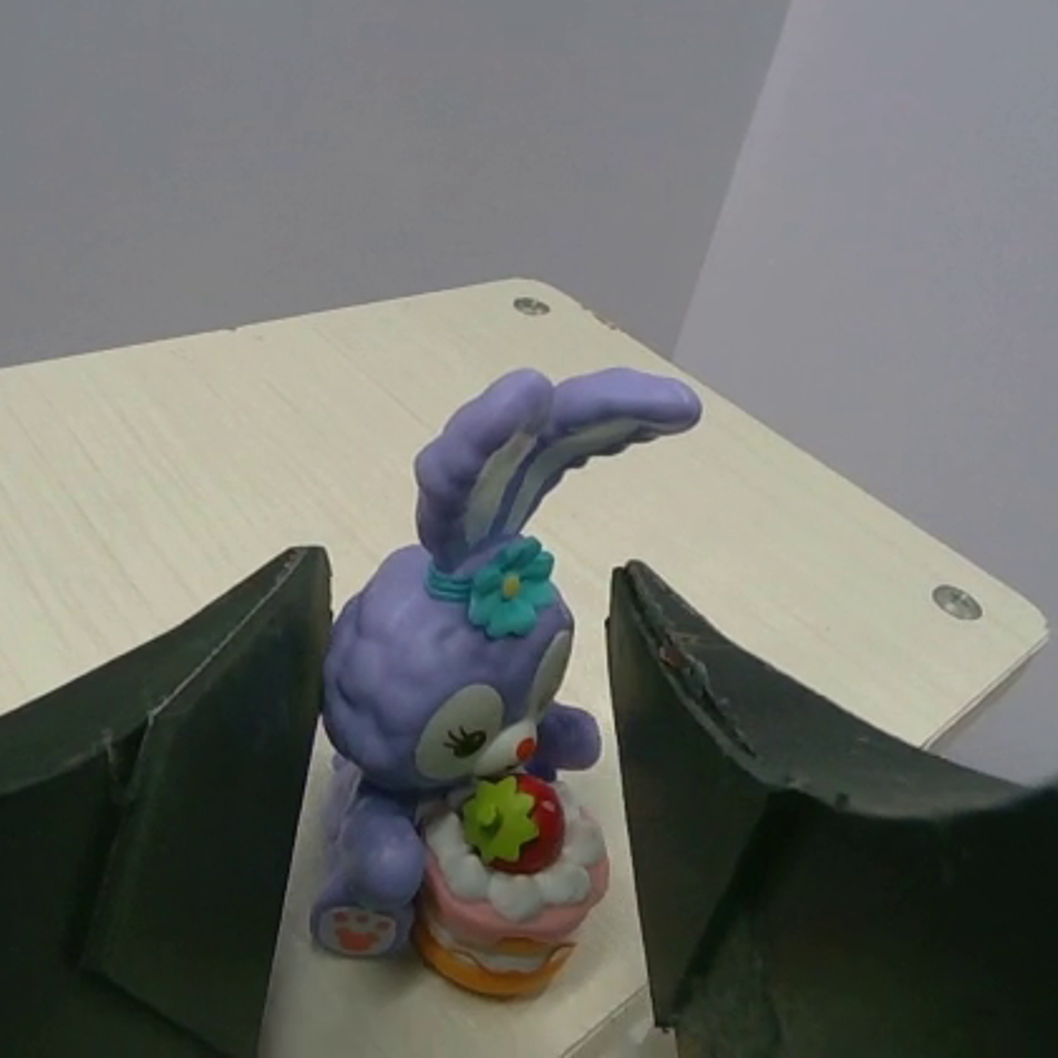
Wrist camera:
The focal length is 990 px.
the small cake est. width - 2 centimetres
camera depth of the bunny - 12 centimetres
